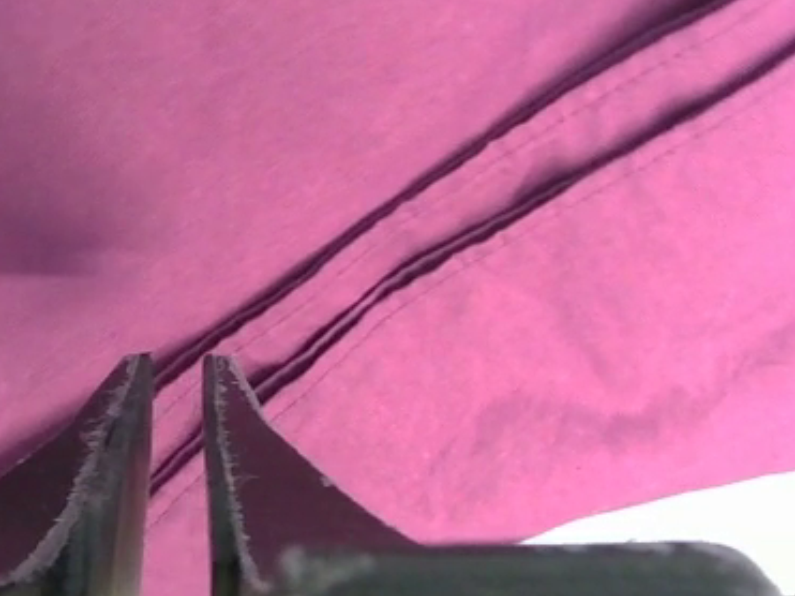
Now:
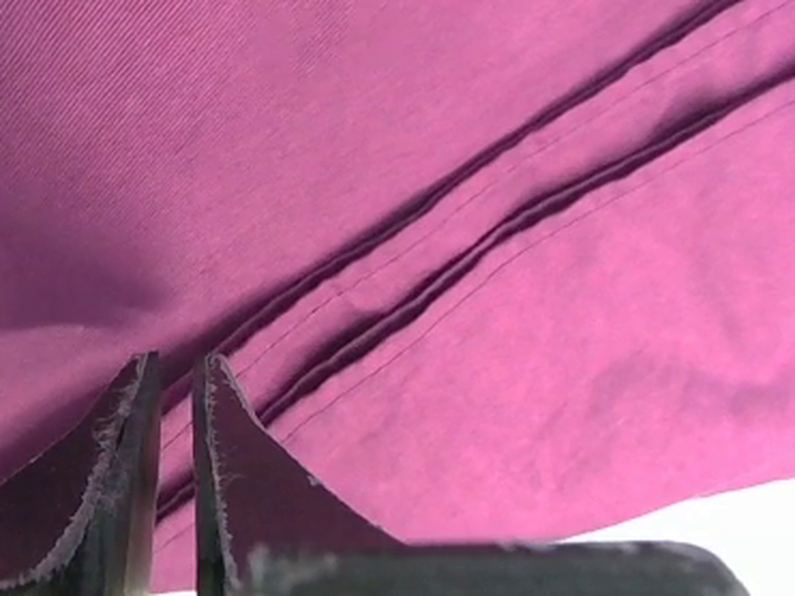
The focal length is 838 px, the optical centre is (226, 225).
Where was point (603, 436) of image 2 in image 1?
[489, 467]
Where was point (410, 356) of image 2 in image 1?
[304, 403]
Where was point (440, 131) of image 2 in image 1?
[317, 206]
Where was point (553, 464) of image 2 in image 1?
[446, 494]
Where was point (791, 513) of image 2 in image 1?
[719, 523]
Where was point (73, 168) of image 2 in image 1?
out of view
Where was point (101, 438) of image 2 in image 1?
on the gripper
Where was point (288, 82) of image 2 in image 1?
[170, 173]
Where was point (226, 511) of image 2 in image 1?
on the gripper
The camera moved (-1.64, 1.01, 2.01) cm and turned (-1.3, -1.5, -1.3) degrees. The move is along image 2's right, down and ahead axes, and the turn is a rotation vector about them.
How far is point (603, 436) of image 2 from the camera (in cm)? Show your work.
Match in image 1: (489, 467)
Lens distortion: small
Without the rotation = (489, 467) rotated by (1.3, 1.5, 1.3) degrees = (506, 455)
Shift in x = 506 − 603 = -97 px
Pixels from centre = 506 − 226 = 280 px
Depth = (focal length × move right − pixels from centre × move ahead) / shift = (838 × (-1.64) − 280 × 2.01) / (-97) = (-1374.32 − 562.8) / (-97) = -1937.12 / (-97) = 20.0 cm
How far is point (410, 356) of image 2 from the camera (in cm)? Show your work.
Match in image 1: (304, 403)
Lens distortion: small
Without the rotation = (304, 403) rotated by (1.3, 1.5, 1.3) degrees = (322, 386)
Shift in x = 322 − 410 = -88 px
Pixels from centre = 322 − 226 = 96 px
Depth = (focal length × move right − pixels from centre × move ahead) / shift = (838 × (-1.64) − 96 × 2.01) / (-88) = (-1374.32 − 192.96) / (-88) = -1567.28 / (-88) = 17.8 cm
